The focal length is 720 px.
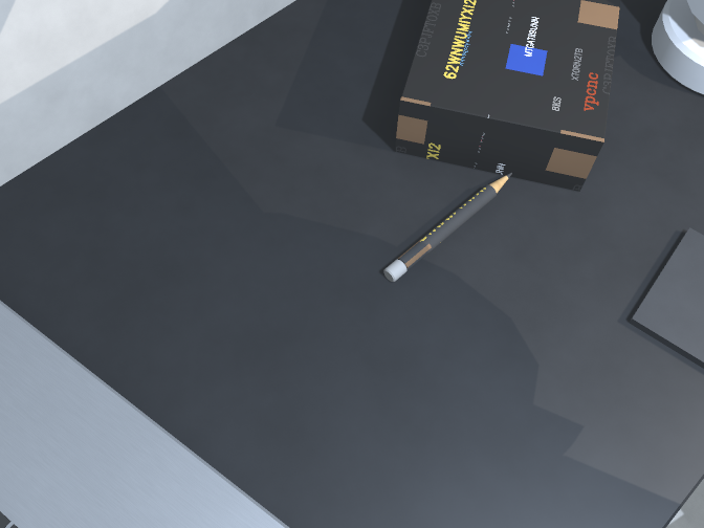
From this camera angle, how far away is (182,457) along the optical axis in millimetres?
469

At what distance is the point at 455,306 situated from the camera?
0.54 metres

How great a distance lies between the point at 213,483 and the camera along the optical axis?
1.511ft

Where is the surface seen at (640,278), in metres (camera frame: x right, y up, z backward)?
(0.222, -0.011, -0.556)

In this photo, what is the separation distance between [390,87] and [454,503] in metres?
0.37

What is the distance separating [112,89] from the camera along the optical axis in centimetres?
94.6

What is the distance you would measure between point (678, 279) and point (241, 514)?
1.189 feet

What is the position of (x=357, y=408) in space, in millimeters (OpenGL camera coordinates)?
(4, -100, -500)

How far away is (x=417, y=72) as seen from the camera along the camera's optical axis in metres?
0.57

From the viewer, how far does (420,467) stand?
48.0cm

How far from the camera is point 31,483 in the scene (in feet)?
1.50

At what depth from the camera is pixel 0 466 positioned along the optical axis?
0.46 metres

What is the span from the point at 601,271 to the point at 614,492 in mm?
169

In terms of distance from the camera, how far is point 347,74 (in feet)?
2.16

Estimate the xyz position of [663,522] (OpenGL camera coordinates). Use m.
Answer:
(0.201, -0.166, -0.465)
